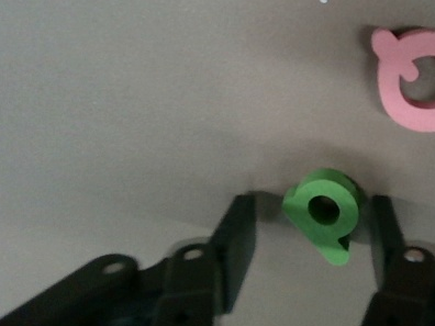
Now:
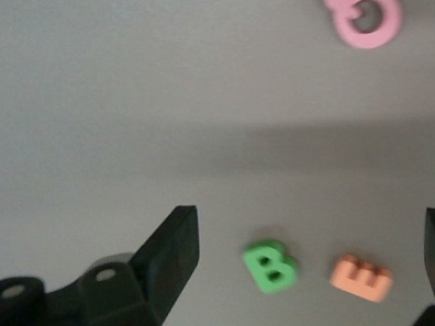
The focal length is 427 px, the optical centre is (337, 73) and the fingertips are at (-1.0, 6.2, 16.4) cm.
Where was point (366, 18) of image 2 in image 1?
[423, 81]
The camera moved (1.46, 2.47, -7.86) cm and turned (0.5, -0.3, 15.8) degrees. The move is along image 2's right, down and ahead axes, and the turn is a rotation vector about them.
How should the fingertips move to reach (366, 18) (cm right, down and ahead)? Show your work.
Same point in image 1: (423, 81)
Lens distortion: small
Corrected for the turn = (423, 81) rotated by (-0.5, 0.3, -15.8) degrees = (425, 61)
Shift in x = 425 − 366 = 59 px
Pixels from centre = 425 − 337 = 88 px
Depth = (focal length × move right − pixels from centre × move ahead) ÷ shift = (427 × 1.46 − 88 × (-7.86)) ÷ 59 = (623.42 − (-691.68)) ÷ 59 = 1315.1 ÷ 59 = 22.3 cm
Right of the camera = (x − centre x) × depth ÷ focal length = (366 − 337) × 22.3 ÷ 427 = 1.5 cm
Down from the camera = (y − centre y) × depth ÷ focal length = (18 − 73) × 22.3 ÷ 427 = -2.9 cm
Offset = (right, down, depth) − fingertips = (1.5, -2.9, 22.3) − (-1.0, 6.2, 16.4) = (2.5, -9.1, 5.9) cm
Is that point where the fingertips would close? no
